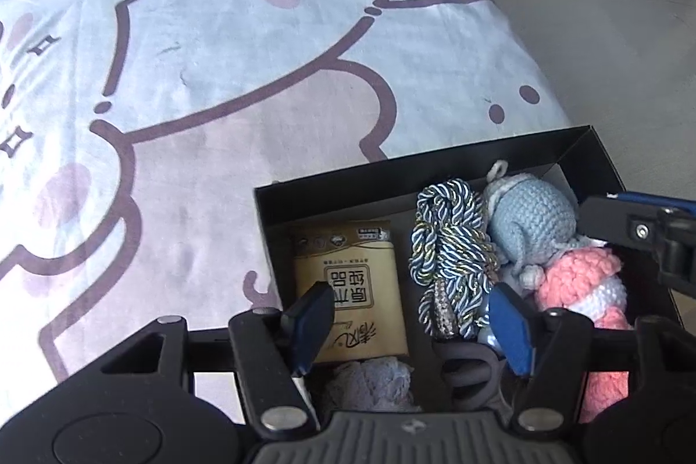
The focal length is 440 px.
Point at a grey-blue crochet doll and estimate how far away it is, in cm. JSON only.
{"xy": [531, 217], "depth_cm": 22.6}
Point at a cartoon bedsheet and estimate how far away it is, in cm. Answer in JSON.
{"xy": [143, 75], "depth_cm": 26.3}
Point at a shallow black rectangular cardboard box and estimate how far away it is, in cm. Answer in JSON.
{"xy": [373, 190], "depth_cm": 22.1}
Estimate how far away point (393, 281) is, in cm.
21.6
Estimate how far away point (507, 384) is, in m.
0.18
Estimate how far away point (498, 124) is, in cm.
31.5
